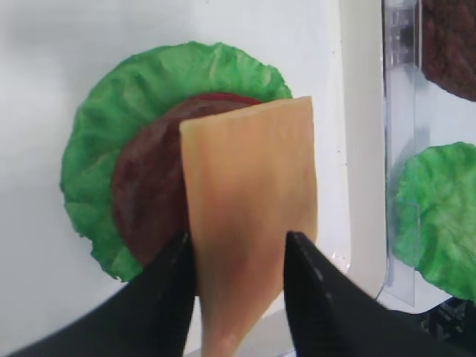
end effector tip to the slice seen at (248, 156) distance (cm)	3
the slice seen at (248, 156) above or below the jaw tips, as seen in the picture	above
